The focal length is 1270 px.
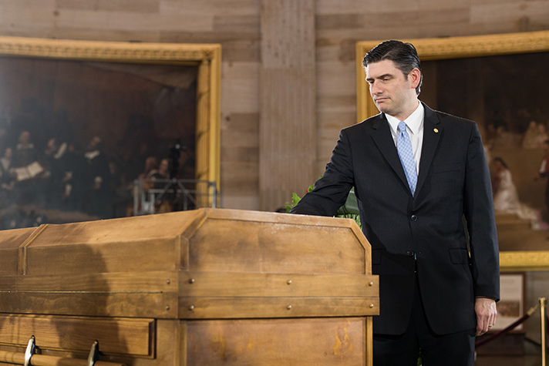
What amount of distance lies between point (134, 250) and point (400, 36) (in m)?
15.2

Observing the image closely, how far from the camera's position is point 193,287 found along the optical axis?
3.43 meters

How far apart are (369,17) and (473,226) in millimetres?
13768

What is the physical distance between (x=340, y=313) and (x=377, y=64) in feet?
5.62

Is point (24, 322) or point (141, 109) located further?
point (141, 109)

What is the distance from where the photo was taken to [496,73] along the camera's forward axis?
18.0 meters

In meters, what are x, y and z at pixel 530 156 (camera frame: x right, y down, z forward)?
(3.60, -0.38, 17.80)

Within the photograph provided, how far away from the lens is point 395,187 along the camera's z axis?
17.5ft

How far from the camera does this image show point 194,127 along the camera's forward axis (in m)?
18.9

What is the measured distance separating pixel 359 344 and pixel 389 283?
96 cm

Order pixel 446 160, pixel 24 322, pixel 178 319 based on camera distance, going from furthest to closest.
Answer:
pixel 446 160
pixel 24 322
pixel 178 319

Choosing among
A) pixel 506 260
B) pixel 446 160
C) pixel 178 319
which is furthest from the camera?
pixel 506 260

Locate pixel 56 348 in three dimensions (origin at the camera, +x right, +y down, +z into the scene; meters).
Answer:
(-0.70, 0.53, 4.07)

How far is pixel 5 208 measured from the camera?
1802cm

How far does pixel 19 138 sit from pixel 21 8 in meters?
1.93

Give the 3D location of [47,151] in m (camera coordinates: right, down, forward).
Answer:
(-3.29, -0.46, 18.37)

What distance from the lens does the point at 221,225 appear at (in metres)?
3.63

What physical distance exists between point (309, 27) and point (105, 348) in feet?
49.8

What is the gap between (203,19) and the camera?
1911 cm

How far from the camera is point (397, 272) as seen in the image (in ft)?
16.9

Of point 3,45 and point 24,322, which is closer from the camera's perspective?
point 24,322

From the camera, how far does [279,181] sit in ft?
59.8

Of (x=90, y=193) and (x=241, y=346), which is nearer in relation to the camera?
(x=241, y=346)
